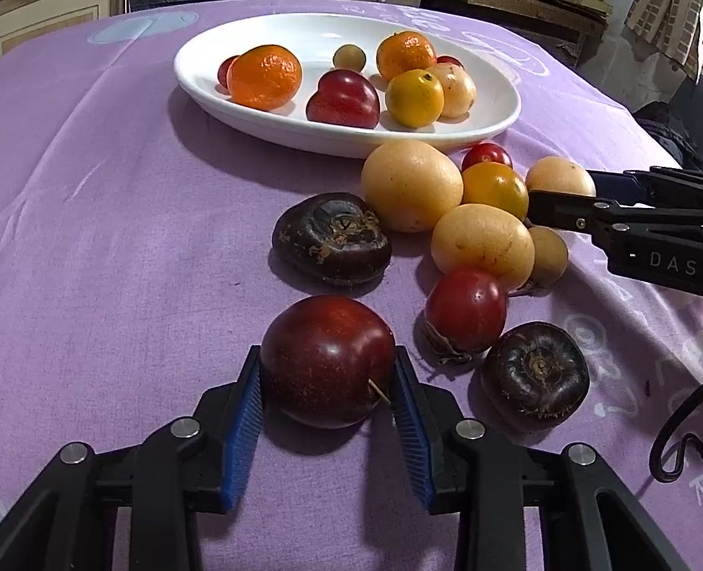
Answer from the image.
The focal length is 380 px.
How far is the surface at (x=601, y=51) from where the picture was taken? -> around 1230 millimetres
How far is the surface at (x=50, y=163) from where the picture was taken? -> around 184 millimetres
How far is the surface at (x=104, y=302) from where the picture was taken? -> around 136 millimetres
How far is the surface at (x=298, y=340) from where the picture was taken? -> around 100 millimetres
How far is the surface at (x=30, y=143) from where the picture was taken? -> around 196 millimetres
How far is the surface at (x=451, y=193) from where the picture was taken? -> around 158 millimetres
